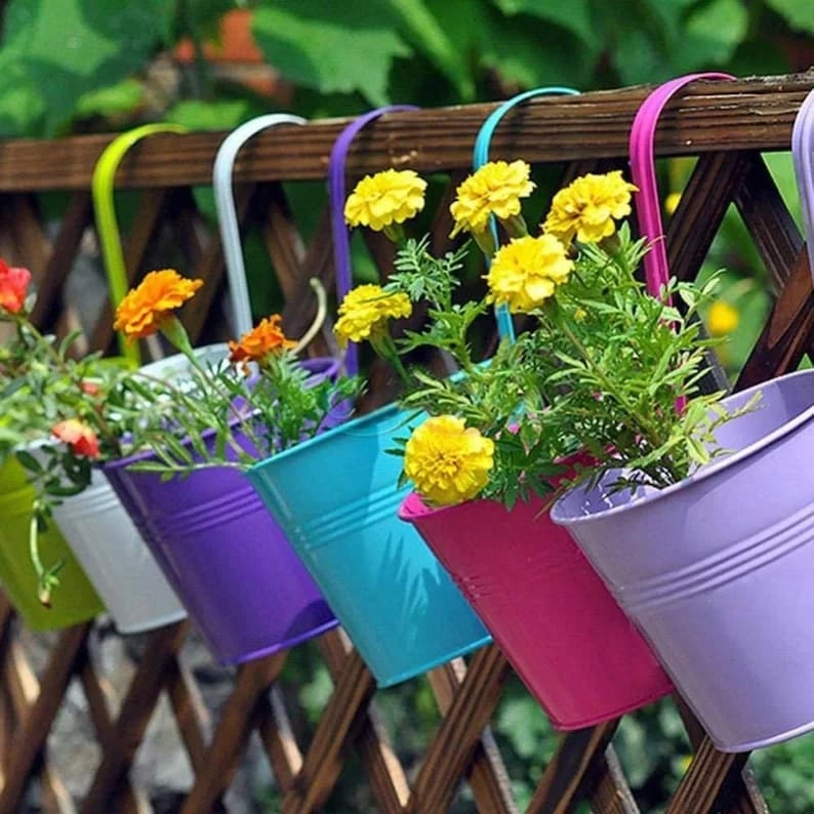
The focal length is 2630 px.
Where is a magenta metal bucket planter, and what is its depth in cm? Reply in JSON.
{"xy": [544, 609], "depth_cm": 123.3}
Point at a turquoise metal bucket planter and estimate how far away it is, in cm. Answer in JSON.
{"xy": [369, 547], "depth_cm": 132.1}
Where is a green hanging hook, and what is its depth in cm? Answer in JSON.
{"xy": [109, 215], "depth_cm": 161.0}
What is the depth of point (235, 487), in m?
1.399
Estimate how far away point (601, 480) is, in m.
1.206
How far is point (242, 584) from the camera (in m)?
1.404
